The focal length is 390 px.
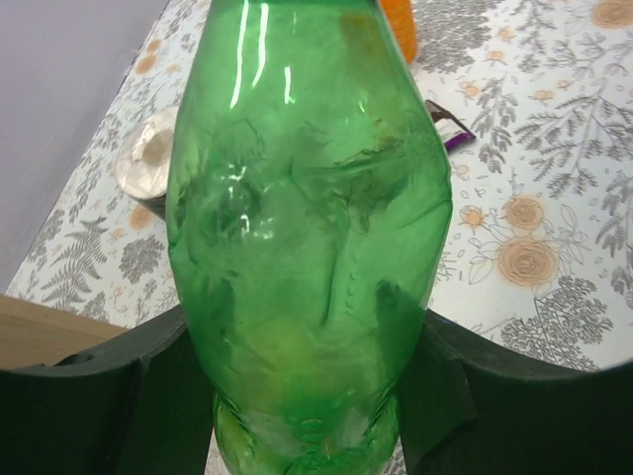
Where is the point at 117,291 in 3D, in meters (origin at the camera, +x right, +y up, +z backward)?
(-0.217, -0.057, -0.436)

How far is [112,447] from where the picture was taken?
65mm

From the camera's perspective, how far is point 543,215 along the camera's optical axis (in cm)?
30.3

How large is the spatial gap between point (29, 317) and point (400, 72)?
0.313 meters

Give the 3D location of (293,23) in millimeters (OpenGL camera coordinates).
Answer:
(-2, 32, -56)

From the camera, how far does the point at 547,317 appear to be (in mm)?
274

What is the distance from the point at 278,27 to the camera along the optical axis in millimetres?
56

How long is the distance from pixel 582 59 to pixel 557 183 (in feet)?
0.428

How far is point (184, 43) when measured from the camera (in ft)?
1.966

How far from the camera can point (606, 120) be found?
1.035 ft

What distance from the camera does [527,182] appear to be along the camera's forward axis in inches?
12.53

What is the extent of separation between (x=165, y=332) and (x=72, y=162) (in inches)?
24.04

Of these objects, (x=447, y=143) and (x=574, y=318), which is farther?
(x=447, y=143)

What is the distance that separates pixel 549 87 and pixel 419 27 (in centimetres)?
16.3

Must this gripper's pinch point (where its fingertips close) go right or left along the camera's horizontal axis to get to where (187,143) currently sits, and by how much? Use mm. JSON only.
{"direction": "left", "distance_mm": 18}

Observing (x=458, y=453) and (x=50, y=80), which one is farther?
(x=50, y=80)

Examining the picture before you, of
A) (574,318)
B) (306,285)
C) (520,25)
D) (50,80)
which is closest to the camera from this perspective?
(306,285)

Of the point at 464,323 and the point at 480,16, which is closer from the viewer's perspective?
the point at 464,323

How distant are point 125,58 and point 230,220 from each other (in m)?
0.725

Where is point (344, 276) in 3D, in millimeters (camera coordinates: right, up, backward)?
(6, -6, -62)

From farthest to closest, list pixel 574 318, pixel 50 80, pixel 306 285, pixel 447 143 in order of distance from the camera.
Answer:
pixel 50 80 > pixel 447 143 > pixel 574 318 > pixel 306 285

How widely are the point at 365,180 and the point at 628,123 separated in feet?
1.184

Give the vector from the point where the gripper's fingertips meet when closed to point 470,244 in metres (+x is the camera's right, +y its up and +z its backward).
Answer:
(0.133, 0.015, -0.165)

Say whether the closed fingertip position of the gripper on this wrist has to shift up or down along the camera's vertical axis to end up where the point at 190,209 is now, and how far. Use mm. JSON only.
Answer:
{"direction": "up", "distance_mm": 23}

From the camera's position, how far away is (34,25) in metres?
0.526

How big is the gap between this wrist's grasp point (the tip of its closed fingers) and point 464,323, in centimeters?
19.2

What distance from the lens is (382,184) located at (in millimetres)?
62
